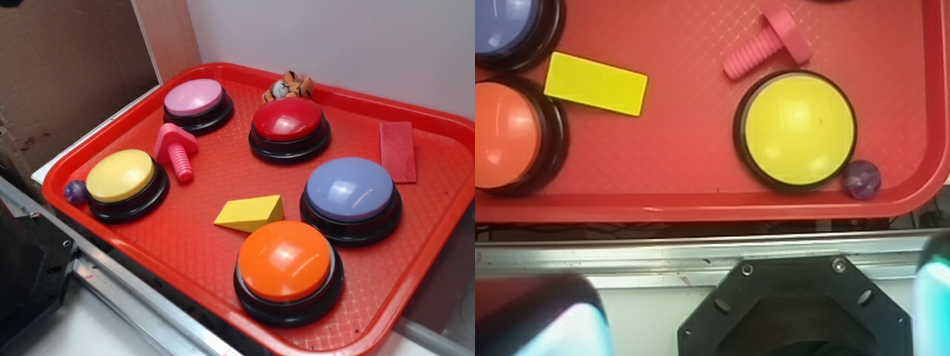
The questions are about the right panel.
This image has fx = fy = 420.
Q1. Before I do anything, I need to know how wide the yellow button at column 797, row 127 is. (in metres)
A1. ~0.080 m.

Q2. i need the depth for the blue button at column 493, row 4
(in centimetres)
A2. ~26.0 cm.

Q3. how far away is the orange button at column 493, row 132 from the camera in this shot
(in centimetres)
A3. ~25.8 cm.

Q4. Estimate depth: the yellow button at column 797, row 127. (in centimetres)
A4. ~26.5 cm.

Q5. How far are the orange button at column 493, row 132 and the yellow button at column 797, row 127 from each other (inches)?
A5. ~7.7 in.

